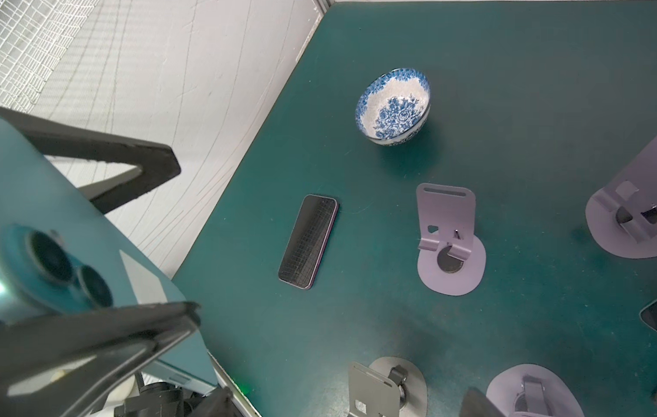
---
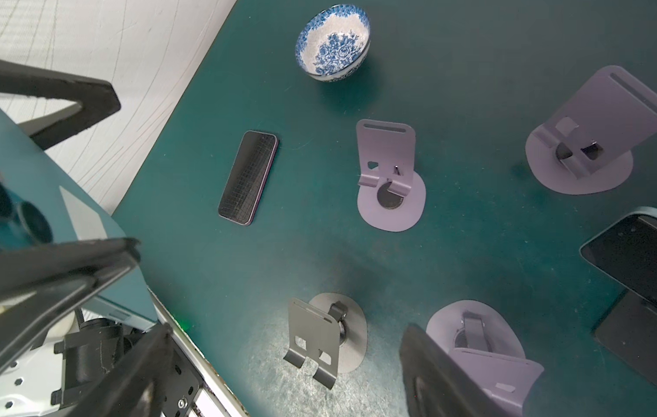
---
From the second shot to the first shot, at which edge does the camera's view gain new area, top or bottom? Top.
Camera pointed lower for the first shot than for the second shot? No.
